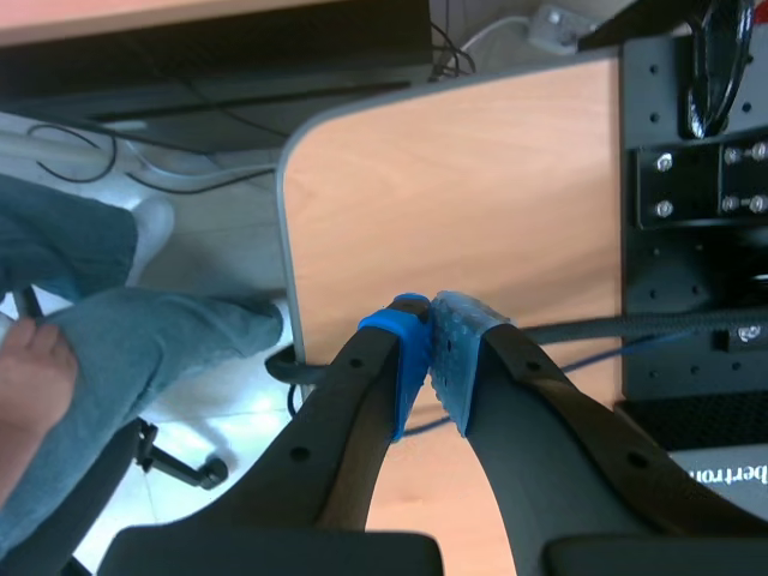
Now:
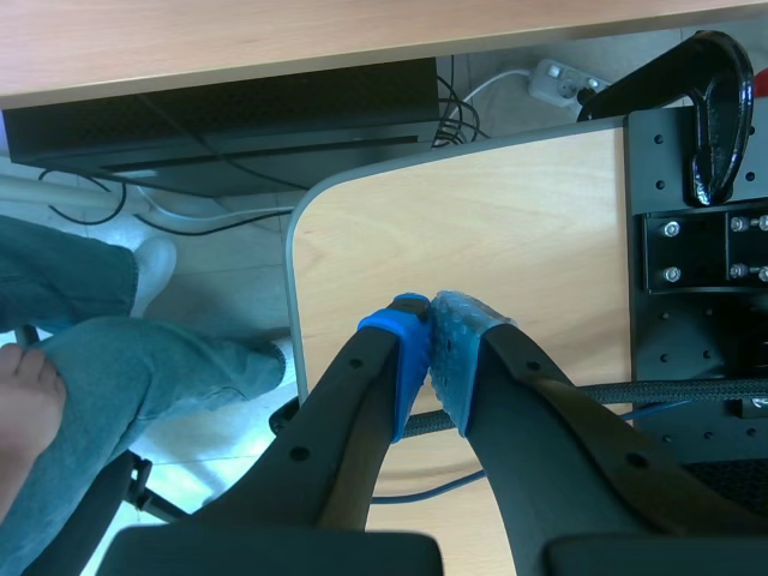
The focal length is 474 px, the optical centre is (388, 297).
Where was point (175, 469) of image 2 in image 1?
[178, 427]
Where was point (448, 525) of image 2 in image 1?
[441, 459]
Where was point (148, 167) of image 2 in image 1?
[138, 118]
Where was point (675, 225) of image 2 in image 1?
[668, 158]
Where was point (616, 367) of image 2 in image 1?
[606, 304]
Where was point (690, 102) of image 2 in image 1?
[688, 29]
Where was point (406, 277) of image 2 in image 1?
[397, 216]
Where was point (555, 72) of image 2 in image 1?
[555, 18]
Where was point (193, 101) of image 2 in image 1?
[180, 44]
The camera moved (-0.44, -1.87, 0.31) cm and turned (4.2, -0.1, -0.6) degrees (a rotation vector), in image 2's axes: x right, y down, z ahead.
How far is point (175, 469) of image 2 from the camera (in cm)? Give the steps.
Match in image 1: (178, 427)
Lens distortion: small
Without the rotation = (178, 427) rotated by (-4.2, 0.1, 0.6) degrees = (173, 463)
Disparity in y = 463 − 469 = -6 px, too small to triangulate
Depth by eye ≈ 113.0 cm
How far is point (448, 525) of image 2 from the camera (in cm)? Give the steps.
Match in image 1: (441, 459)
Lens distortion: small
Without the rotation = (441, 459) rotated by (-4.2, 0.1, 0.6) degrees = (441, 499)
Disparity in y = 499 − 525 = -26 px
Pixels from centre = 499 − 297 = 202 px
Depth = (focal length × move down − pixels from centre × move ahead) / disparity = (474 × (-1.87) − 202 × 0.31) / (-26) = (-886.38 − 62.62) / (-26) = -949 / (-26) = 36.5 cm
